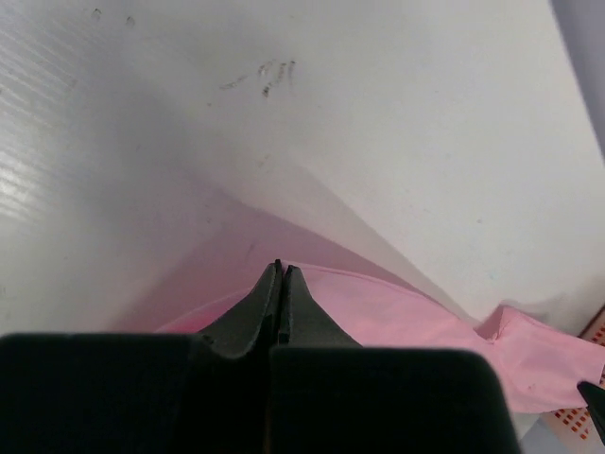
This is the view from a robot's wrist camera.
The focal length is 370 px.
distance from camera to the surface at (236,230): 22.8 cm
farther one between the surface at (528,143) and the surface at (162,131): The surface at (528,143)
the surface at (336,124) depth: 23.0 cm
